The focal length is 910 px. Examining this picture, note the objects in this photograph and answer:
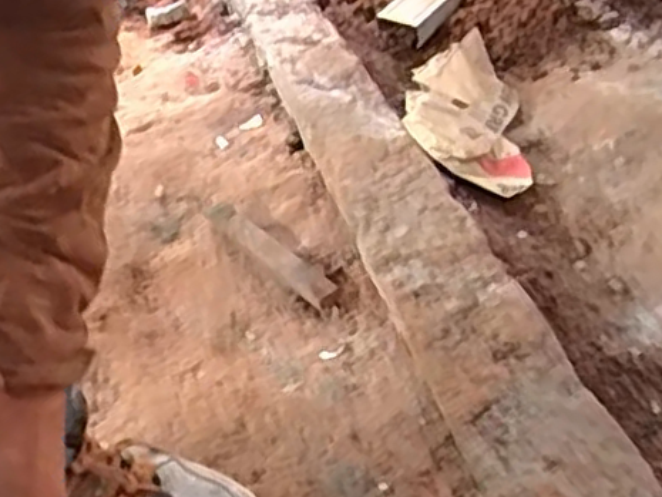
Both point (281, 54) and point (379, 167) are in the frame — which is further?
point (281, 54)

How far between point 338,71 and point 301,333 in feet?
1.39

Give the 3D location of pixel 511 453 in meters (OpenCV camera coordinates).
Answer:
(0.144, 0.161, 0.748)

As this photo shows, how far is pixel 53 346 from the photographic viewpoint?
0.32 metres

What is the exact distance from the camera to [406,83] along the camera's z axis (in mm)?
1225

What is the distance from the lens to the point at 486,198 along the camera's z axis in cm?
103.7

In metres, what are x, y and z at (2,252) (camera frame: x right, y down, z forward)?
(-0.114, 0.001, 0.317)

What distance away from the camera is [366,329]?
0.88m

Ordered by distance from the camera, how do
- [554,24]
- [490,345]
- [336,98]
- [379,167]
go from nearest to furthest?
1. [490,345]
2. [379,167]
3. [336,98]
4. [554,24]

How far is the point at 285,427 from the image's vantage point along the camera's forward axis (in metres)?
0.80

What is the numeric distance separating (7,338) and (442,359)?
55.7 centimetres

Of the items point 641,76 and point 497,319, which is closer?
point 497,319

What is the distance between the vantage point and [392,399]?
0.81 meters

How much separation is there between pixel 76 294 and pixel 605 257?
738 millimetres

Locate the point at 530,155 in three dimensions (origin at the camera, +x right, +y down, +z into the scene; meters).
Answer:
(0.245, -0.115, 1.112)

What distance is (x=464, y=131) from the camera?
3.690 feet

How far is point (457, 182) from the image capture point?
1.04 meters

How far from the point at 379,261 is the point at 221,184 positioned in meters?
0.26

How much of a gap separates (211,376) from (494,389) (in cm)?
25.6

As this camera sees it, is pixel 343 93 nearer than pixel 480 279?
No

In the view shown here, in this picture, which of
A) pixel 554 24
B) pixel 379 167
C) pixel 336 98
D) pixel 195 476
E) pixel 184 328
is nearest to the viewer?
pixel 195 476

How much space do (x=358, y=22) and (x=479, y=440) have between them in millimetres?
795

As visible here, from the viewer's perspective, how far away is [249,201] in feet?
3.45
